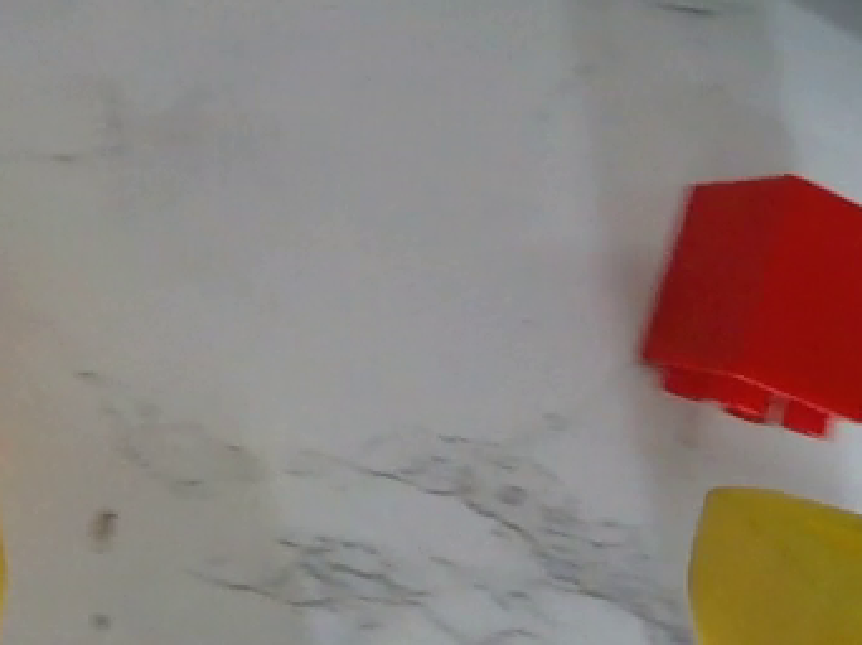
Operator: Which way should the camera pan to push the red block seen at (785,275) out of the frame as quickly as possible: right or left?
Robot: Left
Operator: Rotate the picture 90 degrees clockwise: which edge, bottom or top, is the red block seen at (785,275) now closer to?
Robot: Bottom
